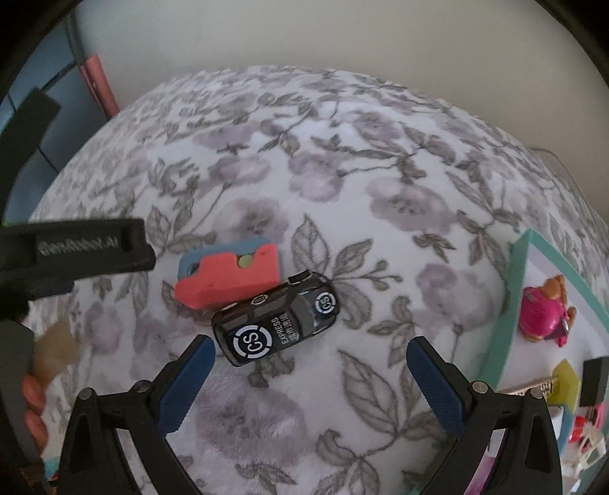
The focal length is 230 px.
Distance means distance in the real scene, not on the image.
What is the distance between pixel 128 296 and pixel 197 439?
0.12 meters

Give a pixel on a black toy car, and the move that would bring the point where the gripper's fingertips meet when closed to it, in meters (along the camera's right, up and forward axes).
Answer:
(276, 322), offset (-0.017, 0.011, -0.020)

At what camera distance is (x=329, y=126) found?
22.3 centimetres

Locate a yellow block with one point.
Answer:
(567, 383)

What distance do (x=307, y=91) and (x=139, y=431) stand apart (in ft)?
1.28

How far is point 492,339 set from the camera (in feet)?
0.40

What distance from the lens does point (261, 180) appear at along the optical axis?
0.19 meters

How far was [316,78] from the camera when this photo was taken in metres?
0.30

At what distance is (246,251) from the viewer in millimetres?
138

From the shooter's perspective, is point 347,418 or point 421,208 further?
point 421,208

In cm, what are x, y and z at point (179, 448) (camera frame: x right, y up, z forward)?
(-8.6, -12.1, 10.4)

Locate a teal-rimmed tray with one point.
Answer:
(519, 290)

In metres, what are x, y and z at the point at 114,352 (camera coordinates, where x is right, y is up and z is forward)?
(-0.157, -0.068, 0.132)

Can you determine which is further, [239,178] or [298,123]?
[298,123]

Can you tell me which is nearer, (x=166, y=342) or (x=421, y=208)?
(x=166, y=342)

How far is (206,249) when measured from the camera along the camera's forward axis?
5.49 inches

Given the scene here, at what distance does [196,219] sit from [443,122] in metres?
0.32

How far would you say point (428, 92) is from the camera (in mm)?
280

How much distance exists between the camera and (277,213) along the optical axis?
0.578ft

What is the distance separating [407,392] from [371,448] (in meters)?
0.04

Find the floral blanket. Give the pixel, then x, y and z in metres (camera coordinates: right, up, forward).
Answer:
(342, 183), at (0.028, 0.071, 0.186)
